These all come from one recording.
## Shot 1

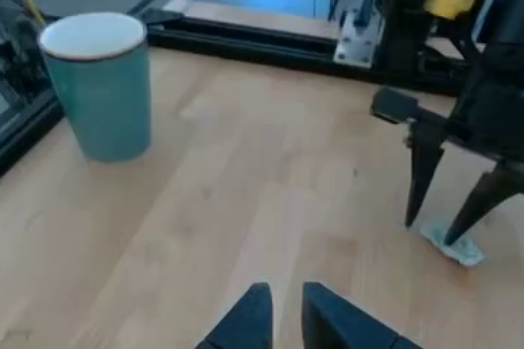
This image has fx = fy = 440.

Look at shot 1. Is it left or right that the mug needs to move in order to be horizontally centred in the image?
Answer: right
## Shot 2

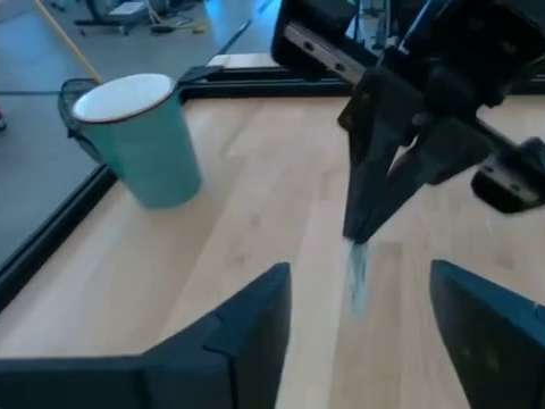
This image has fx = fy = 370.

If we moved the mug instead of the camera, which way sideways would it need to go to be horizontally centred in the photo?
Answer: right
